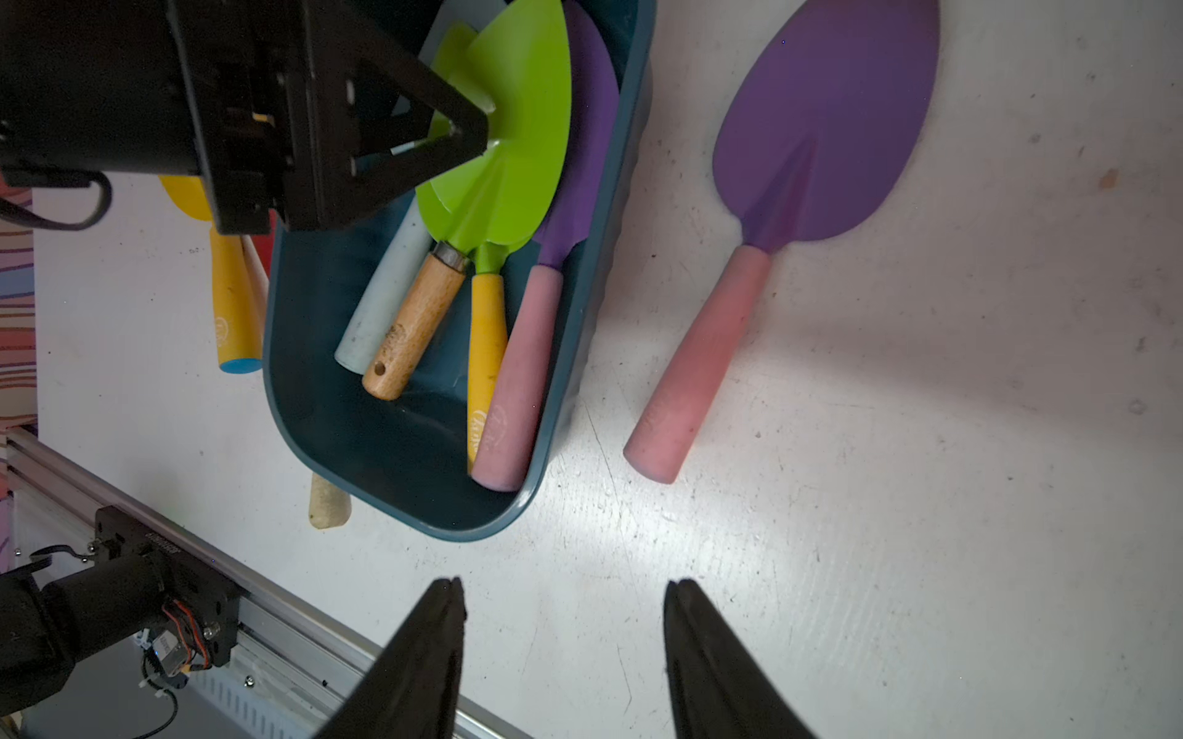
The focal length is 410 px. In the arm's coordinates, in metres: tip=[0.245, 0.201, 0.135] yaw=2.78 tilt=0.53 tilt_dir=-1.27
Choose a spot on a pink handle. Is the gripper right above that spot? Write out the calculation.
Pink handle: at (659, 444)
Where the gripper would land: (646, 483)
Error right in the image ≈ 0.005 m
Error up in the image ≈ 0.017 m
Image right, in the arm's axes = (cos(yaw), sin(yaw)) = (cos(2.78), sin(2.78)) = (-0.935, 0.354)
Image up, in the arm's axes = (-sin(yaw), cos(yaw)) = (-0.354, -0.935)
Move = error right × image right + error up × image up = 0.005 × (-0.935, 0.354) + 0.017 × (-0.354, -0.935) = (-0.011, -0.014) m
Goal = tip + move = (0.245, 0.201) + (-0.011, -0.014) = (0.234, 0.187) m
Distance to move = √((-0.011)² + (-0.014)²) = 0.018 m
Lined up (within 0.02 m)? 0.018 < 0.02, so yes
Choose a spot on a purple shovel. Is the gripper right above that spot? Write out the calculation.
Purple shovel: at (819, 134)
Where the gripper would land: (646, 483)
Error right in the image ≈ 0.067 m
Error up in the image ≈ 0.141 m
Image right, in the arm's axes = (cos(yaw), sin(yaw)) = (cos(2.78), sin(2.78)) = (-0.935, 0.354)
Image up, in the arm's axes = (-sin(yaw), cos(yaw)) = (-0.354, -0.935)
Move = error right × image right + error up × image up = 0.067 × (-0.935, 0.354) + 0.141 × (-0.354, -0.935) = (-0.113, -0.108) m
Goal = tip + move = (0.245, 0.201) + (-0.113, -0.108) = (0.132, 0.093) m
Distance to move = √((-0.113)² + (-0.108)²) = 0.156 m
Lined up (within 0.02 m)? 0.156 ≥ 0.02, so no
